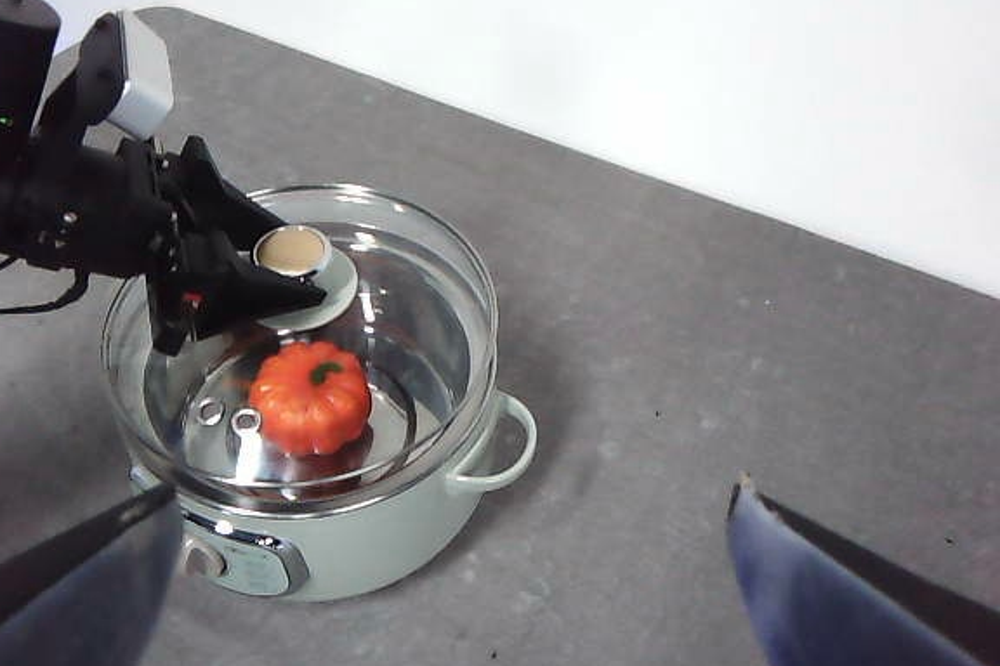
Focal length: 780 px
axial distance tip to the pumpkin ... 345 millimetres.
the pumpkin L/R of the gripper ... Left.
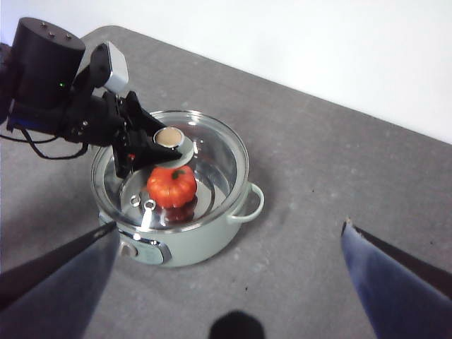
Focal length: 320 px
axial distance tip to the small glossy orange ribbed pumpkin ... 345 millimetres.
the small glossy orange ribbed pumpkin L/R of the gripper ... Left.
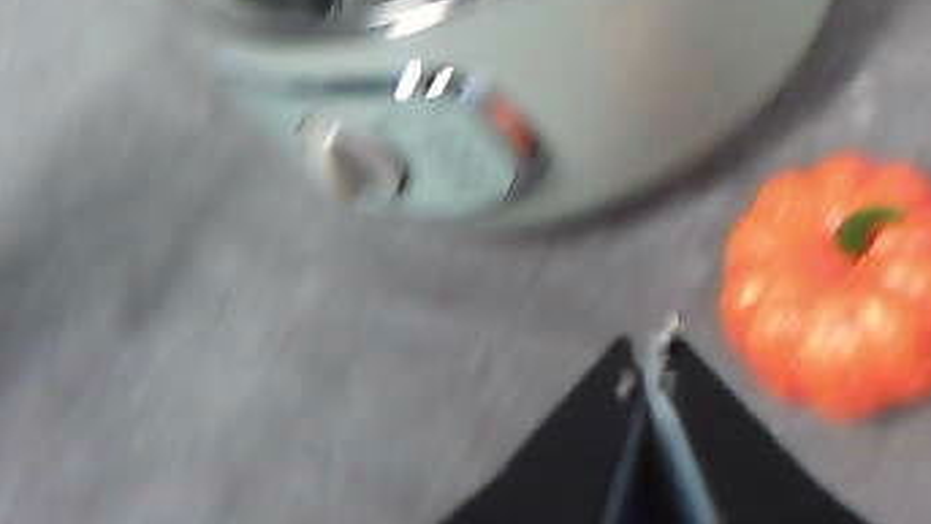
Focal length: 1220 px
axial distance tip to the pot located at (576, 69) ... 254 millimetres.
the pot L/R of the gripper ... Left.
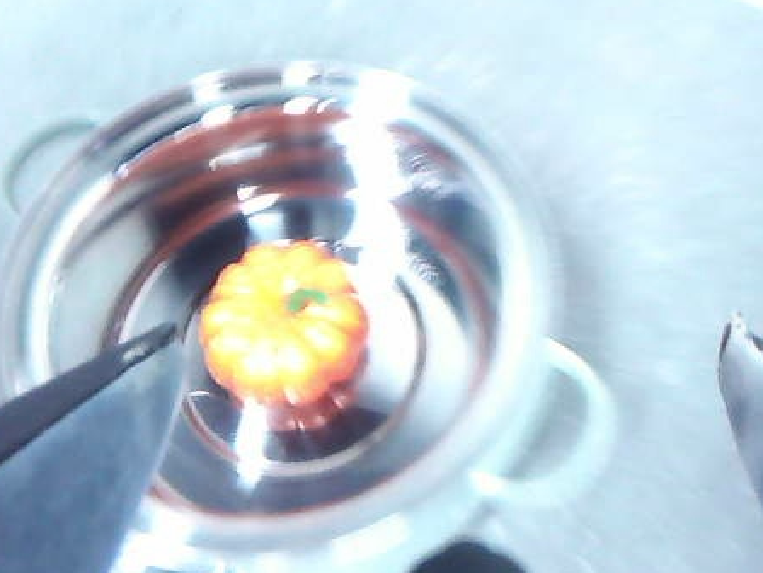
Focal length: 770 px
axial distance tip to the pumpkin ... 193 millimetres.
the pumpkin L/R of the gripper ... Left.
